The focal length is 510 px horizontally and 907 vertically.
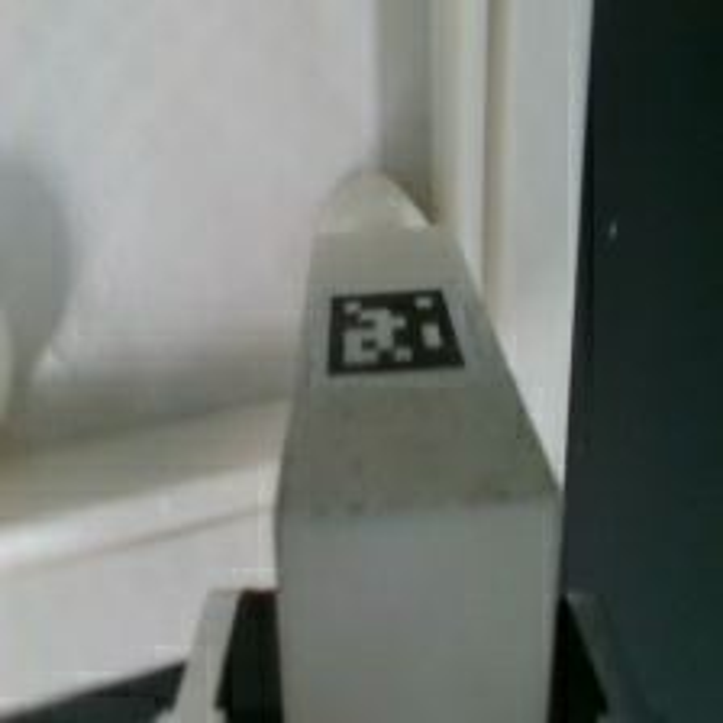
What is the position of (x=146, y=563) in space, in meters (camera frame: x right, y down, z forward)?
(-0.057, 0.030, 0.133)

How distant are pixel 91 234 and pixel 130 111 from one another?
0.072 ft

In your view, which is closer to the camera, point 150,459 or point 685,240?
point 150,459

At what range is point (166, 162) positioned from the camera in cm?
13.8

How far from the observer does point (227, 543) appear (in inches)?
5.33

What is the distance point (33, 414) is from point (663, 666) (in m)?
0.23

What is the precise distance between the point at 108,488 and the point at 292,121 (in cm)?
7.5

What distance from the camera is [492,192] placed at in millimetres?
125

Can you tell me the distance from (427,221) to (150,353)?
0.274 feet

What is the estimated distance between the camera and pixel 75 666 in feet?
0.44

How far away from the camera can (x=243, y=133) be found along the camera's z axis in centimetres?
14.0

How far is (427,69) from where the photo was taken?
0.471 feet

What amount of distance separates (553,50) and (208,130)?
8.9 centimetres

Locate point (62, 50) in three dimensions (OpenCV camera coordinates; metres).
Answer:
(-0.077, -0.044, 0.130)

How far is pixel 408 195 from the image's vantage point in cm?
14.8

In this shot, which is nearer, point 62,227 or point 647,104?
point 62,227

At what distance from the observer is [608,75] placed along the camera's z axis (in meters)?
0.15

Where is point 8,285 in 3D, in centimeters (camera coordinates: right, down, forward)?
(-9.7, -1.1, 13.8)

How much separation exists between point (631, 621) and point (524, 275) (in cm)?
11.1

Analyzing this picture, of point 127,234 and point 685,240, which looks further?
point 685,240

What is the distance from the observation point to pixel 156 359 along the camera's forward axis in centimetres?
14.8
